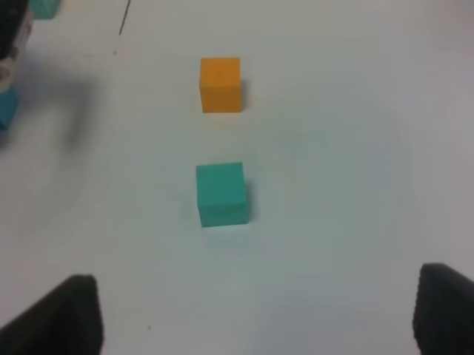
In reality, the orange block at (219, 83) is 1.6 inches wide.
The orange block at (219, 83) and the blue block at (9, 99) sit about 8.6 inches from each other.
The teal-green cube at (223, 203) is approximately 1.6 inches in width.
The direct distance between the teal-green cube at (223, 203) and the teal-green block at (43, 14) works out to 14.7 inches.
